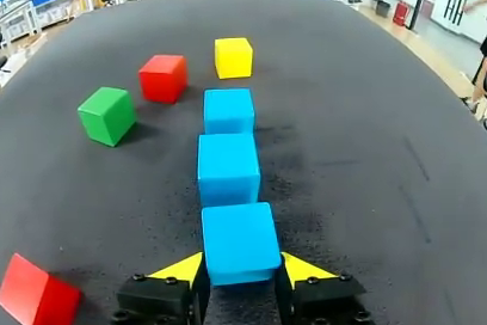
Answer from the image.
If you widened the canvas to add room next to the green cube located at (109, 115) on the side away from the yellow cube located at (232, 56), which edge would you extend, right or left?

left

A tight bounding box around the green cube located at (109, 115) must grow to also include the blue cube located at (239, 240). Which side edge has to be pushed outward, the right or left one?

right

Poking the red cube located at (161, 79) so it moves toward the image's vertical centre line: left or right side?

left

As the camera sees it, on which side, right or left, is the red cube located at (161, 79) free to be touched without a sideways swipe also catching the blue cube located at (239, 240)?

left

